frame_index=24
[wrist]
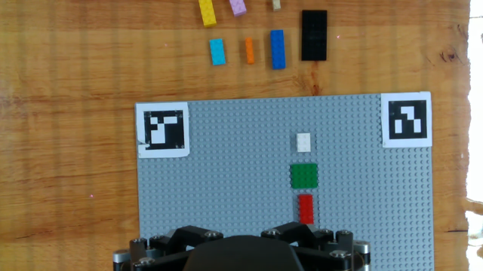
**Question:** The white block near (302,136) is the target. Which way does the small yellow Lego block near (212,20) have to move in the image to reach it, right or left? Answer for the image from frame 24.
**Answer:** Right.

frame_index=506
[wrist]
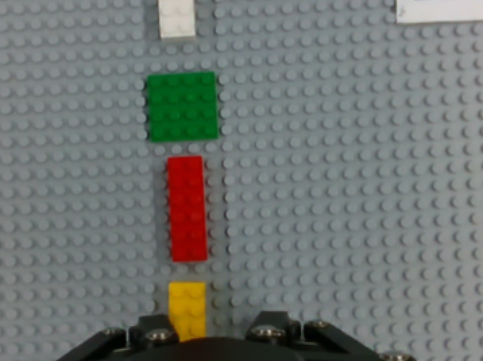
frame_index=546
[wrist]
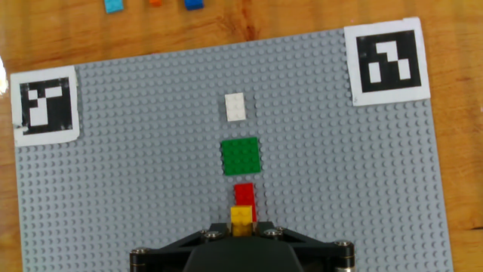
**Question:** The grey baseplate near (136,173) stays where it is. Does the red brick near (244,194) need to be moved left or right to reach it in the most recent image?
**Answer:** Left.

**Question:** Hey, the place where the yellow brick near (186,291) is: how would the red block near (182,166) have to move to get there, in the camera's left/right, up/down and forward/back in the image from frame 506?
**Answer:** 0.1 inches to the right, then 2.2 inches down, then 0.2 inches back.

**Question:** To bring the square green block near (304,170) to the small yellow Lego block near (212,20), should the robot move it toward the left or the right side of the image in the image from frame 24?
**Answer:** Left.

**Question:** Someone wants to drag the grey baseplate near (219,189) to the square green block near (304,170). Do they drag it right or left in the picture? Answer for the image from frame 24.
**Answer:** Right.

